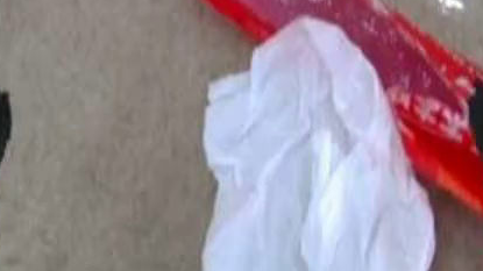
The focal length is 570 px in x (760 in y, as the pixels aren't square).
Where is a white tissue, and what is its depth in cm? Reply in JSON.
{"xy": [313, 233], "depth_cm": 19.5}
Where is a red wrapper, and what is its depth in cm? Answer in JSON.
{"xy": [383, 45], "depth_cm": 20.8}
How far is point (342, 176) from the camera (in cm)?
19.6
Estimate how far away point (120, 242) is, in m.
0.234
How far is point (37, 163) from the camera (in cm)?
25.7
